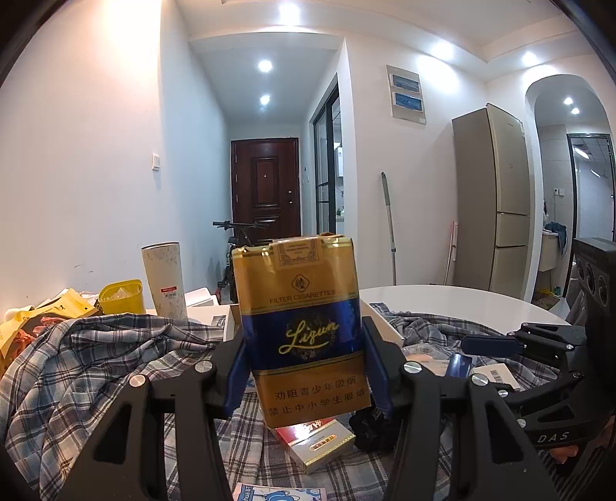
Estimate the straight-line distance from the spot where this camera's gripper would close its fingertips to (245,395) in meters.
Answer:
0.193

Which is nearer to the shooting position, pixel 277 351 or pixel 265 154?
pixel 277 351

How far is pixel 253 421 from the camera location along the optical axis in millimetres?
208

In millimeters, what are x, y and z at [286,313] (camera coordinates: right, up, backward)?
(-8, -21, -92)

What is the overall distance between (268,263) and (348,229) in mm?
1729

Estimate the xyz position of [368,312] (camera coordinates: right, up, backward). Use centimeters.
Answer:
(10.3, -8.9, -38.8)

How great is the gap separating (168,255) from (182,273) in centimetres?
135.4

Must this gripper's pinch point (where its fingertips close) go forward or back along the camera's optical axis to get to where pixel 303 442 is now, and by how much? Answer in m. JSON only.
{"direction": "forward", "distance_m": 0.035}

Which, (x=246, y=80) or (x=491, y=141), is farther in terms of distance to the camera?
(x=246, y=80)

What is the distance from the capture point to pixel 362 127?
1.447 metres

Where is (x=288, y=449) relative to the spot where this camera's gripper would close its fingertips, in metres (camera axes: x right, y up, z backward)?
(-0.017, -0.138, -0.034)

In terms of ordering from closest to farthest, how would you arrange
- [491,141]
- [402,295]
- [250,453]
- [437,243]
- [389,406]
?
[389,406], [250,453], [402,295], [491,141], [437,243]

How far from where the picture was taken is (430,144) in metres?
1.543

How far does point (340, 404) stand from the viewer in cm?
9.3

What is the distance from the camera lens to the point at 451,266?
177.1 centimetres

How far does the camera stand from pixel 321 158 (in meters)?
2.841

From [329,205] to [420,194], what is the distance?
1166 mm

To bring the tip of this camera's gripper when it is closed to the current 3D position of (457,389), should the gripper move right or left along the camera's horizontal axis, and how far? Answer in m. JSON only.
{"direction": "right", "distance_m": 0.054}

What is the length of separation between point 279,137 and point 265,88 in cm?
149.7

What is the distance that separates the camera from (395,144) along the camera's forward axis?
59.20 inches

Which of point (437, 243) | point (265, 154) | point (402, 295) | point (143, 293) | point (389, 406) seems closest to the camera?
point (389, 406)

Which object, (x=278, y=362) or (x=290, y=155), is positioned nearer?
(x=278, y=362)

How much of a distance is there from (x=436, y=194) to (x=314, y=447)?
6.301 ft

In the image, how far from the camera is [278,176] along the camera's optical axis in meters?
4.004

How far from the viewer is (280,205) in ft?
13.537

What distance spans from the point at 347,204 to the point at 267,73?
5.741 feet

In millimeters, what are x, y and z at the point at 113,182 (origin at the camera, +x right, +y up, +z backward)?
(-806, 322, -692)
